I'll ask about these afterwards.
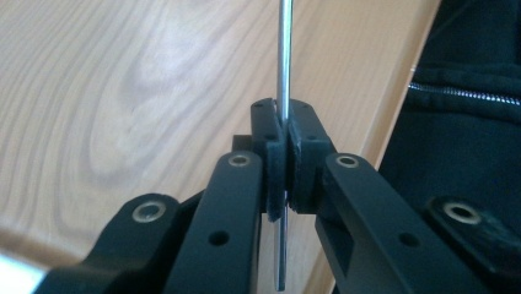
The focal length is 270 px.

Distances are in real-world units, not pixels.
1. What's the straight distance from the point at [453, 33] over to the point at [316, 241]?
19.3 cm
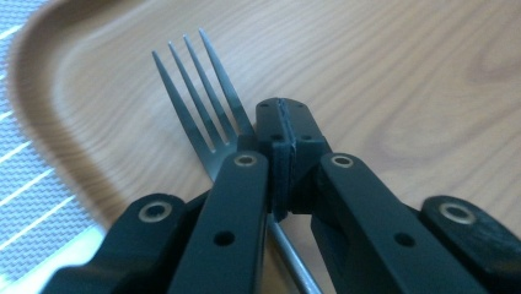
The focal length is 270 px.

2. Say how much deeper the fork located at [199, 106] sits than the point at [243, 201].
4.2 cm
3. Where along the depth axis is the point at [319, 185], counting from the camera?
8.0 cm
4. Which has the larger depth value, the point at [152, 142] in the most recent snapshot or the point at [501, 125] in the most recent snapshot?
The point at [501, 125] in the most recent snapshot
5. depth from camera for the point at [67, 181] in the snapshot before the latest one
14.0 cm
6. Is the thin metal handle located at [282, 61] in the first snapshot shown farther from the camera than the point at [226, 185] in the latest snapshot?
Yes
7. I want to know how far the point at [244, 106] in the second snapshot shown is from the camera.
10.9 cm
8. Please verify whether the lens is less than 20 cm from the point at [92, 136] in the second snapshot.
Yes
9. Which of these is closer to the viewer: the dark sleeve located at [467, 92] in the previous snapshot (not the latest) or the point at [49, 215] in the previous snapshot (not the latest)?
The point at [49, 215] in the previous snapshot (not the latest)
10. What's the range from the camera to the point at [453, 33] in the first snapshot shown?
20.7 cm
